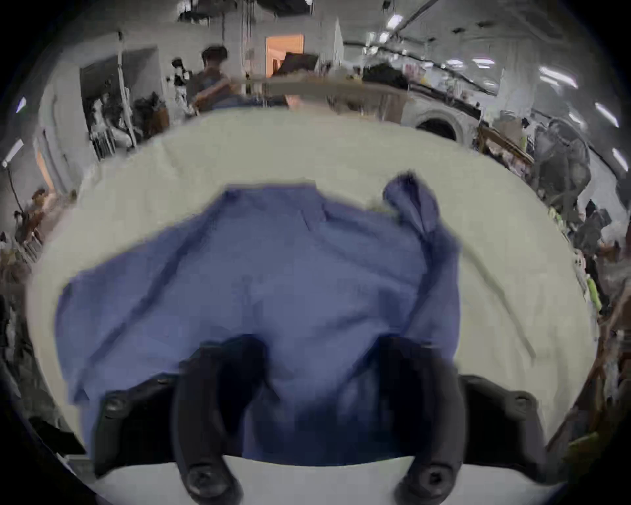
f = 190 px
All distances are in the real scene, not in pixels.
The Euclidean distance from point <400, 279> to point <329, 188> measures 12.2 cm.
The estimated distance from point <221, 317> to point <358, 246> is 13.7 cm.
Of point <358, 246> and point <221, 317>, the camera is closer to point <221, 317>.
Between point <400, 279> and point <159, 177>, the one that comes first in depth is point <400, 279>.
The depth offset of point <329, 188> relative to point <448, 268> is 4.9 cm.
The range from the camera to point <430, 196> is 18.7 cm.
